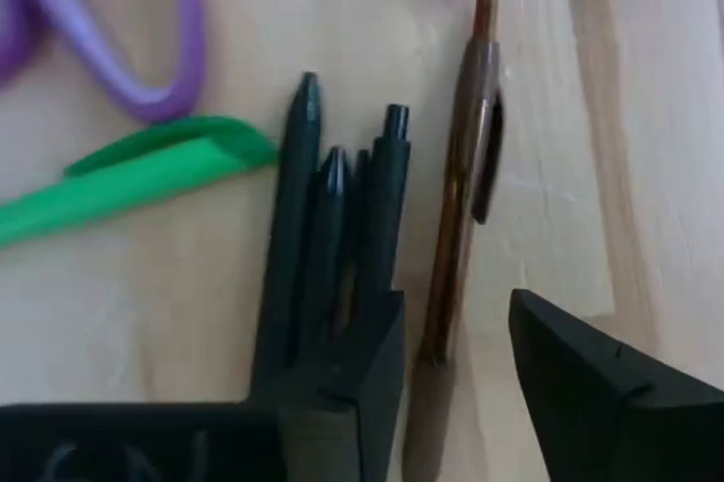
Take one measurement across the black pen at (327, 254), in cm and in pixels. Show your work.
True size ≈ 1.1 cm
Edges: (304, 251), (344, 257)
Size in the image = √((344 − 304)² + (257 − 251)²) = 40 px
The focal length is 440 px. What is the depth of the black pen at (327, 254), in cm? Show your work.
Depth = focal length × true size ÷ size in the image = 440 × 1.1 ÷ 40 = 12.1 cm
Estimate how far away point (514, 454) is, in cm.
13.6
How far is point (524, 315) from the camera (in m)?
0.093
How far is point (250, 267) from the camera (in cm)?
12.9
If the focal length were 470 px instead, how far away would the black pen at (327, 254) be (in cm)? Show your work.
Depth = focal length × true size ÷ size in the image = 470 × 1.1 ÷ 40 = 12.9 cm
